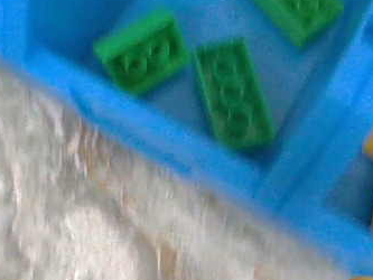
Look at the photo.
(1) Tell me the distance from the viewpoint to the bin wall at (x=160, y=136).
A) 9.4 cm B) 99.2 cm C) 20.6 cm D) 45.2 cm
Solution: C)
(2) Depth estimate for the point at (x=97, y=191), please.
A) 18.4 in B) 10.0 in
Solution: B)
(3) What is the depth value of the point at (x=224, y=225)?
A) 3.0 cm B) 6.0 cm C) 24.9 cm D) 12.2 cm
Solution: C)
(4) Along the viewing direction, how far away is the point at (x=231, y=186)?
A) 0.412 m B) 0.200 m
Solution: B)
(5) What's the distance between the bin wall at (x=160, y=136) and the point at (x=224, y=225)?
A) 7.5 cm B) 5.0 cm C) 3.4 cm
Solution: A)
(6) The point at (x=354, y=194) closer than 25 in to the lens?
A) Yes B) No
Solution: A)
